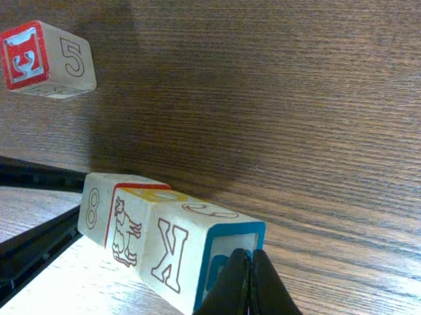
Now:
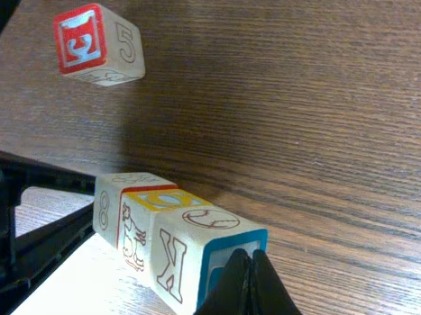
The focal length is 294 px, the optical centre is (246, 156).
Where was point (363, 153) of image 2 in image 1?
[301, 159]
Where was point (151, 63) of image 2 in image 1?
[102, 75]
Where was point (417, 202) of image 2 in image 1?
[353, 206]
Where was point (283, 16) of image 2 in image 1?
[222, 27]
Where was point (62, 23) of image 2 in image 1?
[7, 40]
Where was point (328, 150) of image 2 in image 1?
[268, 157]
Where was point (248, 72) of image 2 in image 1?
[191, 82]
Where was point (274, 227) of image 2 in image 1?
hidden
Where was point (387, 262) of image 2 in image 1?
[327, 265]
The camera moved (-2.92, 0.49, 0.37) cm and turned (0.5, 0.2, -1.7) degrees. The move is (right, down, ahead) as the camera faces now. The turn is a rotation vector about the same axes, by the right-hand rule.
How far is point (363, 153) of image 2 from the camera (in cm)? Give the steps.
In image 1: (301, 159)
Lens distortion: small
Corrected for the turn = (301, 159) rotated by (-0.5, -0.2, 1.7) degrees = (300, 163)
Parallax in x = 300 - 363 = -63 px
Pixels from centre = 300 - 246 = 54 px
Depth = (focal length · move right - pixels from centre · move ahead) / parallax = (294 · (-2.92) - 54 · 0.37) / (-63) = (-858.48 - 19.98) / (-63) = -878.46 / (-63) = 13.9 cm
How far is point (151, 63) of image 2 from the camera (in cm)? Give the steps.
In image 1: (102, 75)
Lens distortion: small
Corrected for the turn = (102, 75) rotated by (-0.5, -0.2, 1.7) degrees = (104, 73)
Parallax in x = 104 - 151 = -47 px
Pixels from centre = 104 - 246 = -142 px
Depth = (focal length · move right - pixels from centre · move ahead) / parallax = (294 · (-2.92) - (-142) · 0.37) / (-47) = (-858.48 - (-52.54)) / (-47) = -805.94 / (-47) = 17.1 cm
